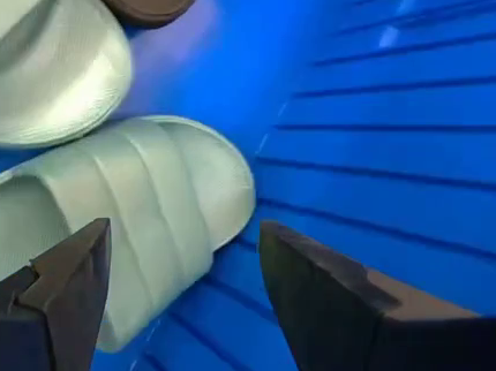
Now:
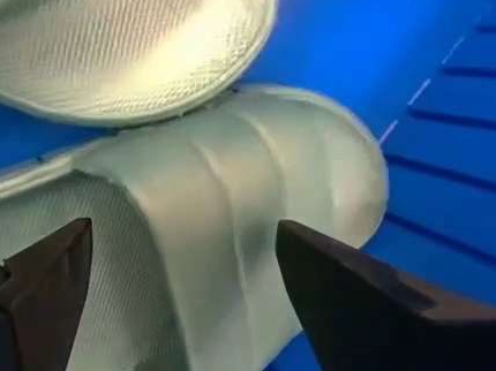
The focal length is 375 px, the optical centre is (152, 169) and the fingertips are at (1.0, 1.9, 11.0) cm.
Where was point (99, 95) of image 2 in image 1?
[27, 128]
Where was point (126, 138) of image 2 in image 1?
[47, 154]
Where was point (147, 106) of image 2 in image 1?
[56, 133]
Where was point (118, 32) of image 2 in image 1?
[36, 89]
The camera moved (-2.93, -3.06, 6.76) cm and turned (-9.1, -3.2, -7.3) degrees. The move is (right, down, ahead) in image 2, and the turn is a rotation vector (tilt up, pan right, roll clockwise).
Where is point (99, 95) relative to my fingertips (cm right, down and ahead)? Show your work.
In image 1: (27, 128)
Lens distortion: small
Corrected for the turn = (27, 128) rotated by (9.1, 3.2, 7.3) degrees = (56, 53)
Parallax in x = 56 − 99 = -43 px
Pixels from centre = 56 − 152 = -96 px
Depth = (focal length × move right − pixels from centre × move ahead) / parallax = (375 × (-2.93) − (-96) × 6.76) / (-43) = (-1098.75 − (-648.96)) / (-43) = -449.79 / (-43) = 10.5 cm
Right of the camera = (x − centre x) × depth / focal length = (99 − 152) × 10.5 / 375 = -1.5 cm
Down from the camera = (y − centre y) × depth / focal length = (95 − 169) × 10.5 / 375 = -2.1 cm
Offset = (right, down, depth) − fingertips = (-1.5, -2.1, 10.5) − (1.0, 1.9, 11.0) = (-2.5, -4.0, -0.5) cm
If I closed now, would that point be between the fingertips? no
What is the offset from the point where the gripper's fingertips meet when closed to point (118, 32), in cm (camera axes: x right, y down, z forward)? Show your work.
In image 1: (36, 89)
Lens distortion: small
Corrected for the turn = (36, 89) rotated by (9.1, 3.2, 7.3) degrees = (69, 12)
Parallax in x = 69 − 118 = -49 px
Pixels from centre = 69 − 152 = -83 px
Depth = (focal length × move right − pixels from centre × move ahead) / parallax = (375 × (-2.93) − (-83) × 6.76) / (-49) = (-1098.75 − (-561.08)) / (-49) = -537.67 / (-49) = 11.0 cm
Right of the camera = (x − centre x) × depth / focal length = (118 − 152) × 11.0 / 375 = -1.0 cm
Down from the camera = (y − centre y) × depth / focal length = (32 − 169) × 11.0 / 375 = -4.0 cm
Offset = (right, down, depth) − fingertips = (-1.0, -4.0, 11.0) − (1.0, 1.9, 11.0) = (-2.0, -5.9, 0.0) cm
If I closed now, would that point be between the fingertips? no
